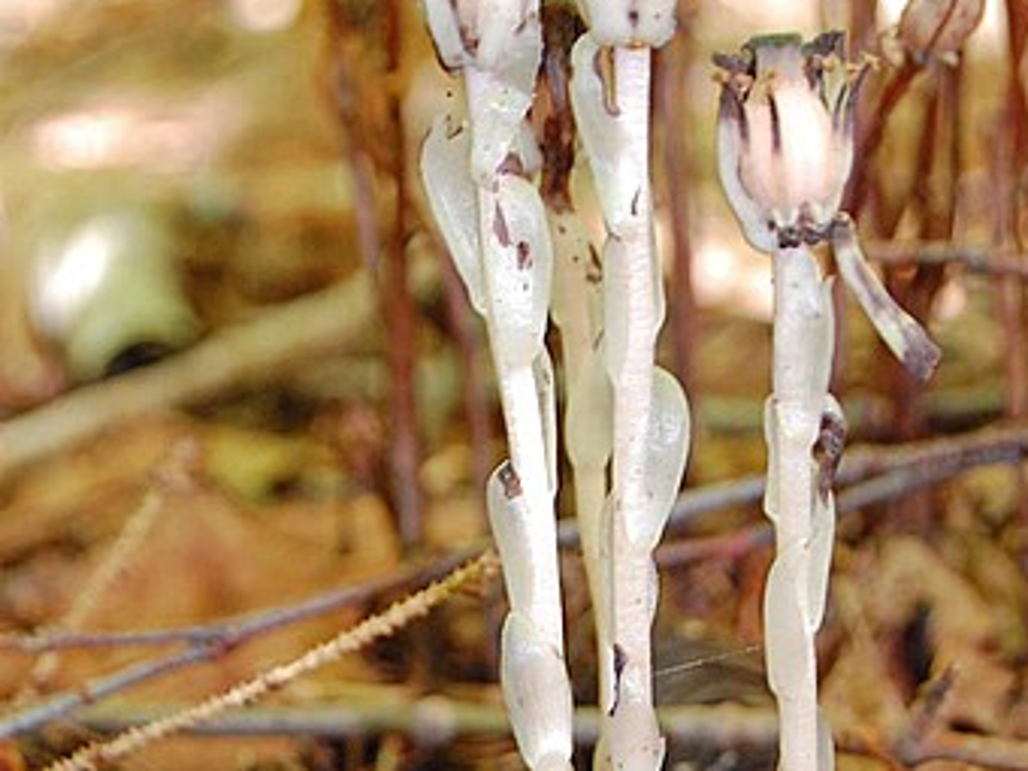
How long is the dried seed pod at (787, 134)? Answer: about 2.1 cm
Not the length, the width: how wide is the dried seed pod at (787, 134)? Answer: about 1.4 cm
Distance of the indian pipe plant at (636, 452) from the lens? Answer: about 32.8 cm
